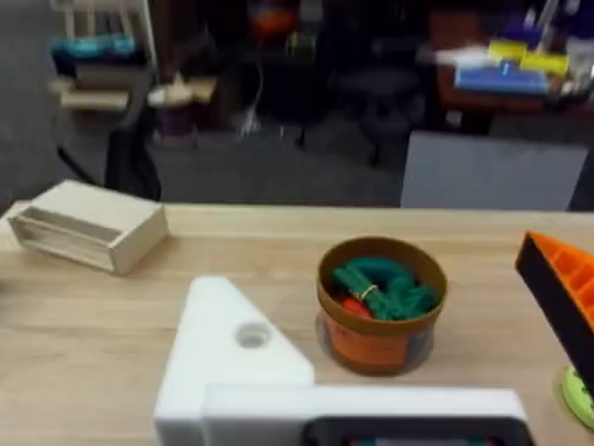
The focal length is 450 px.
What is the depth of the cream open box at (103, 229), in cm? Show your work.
True size ≈ 20.0 cm
Edge pixels: (23, 208), (159, 244)
Size in pixels = √((159 − 23)² + (244 − 208)²) = 141 px
Distance from the camera = focal length × true size ÷ size in pixels = 450 × 20.0 ÷ 141 = 63.8 cm
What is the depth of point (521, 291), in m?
0.602
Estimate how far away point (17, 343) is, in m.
0.521
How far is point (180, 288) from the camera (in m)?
0.599
